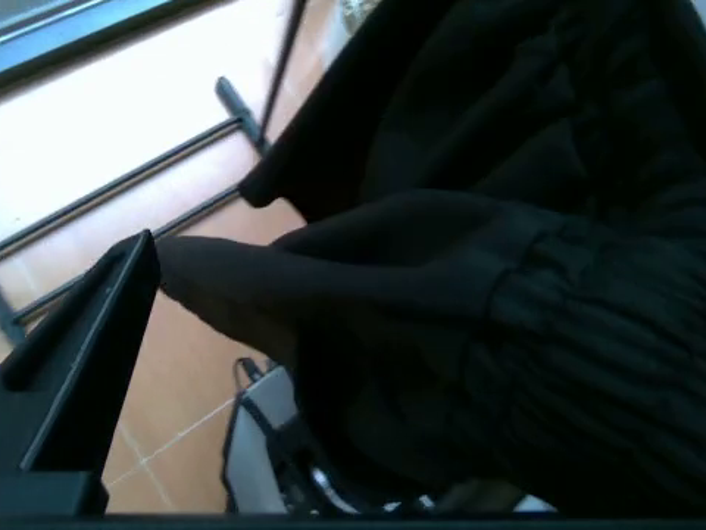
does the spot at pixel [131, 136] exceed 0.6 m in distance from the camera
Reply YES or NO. YES.
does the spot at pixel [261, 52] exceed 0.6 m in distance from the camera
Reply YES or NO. YES.
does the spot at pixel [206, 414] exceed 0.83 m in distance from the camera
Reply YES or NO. YES.
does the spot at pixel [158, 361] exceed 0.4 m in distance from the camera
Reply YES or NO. YES.
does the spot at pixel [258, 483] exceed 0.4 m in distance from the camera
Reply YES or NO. YES.
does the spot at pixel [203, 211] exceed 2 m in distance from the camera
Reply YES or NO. NO.
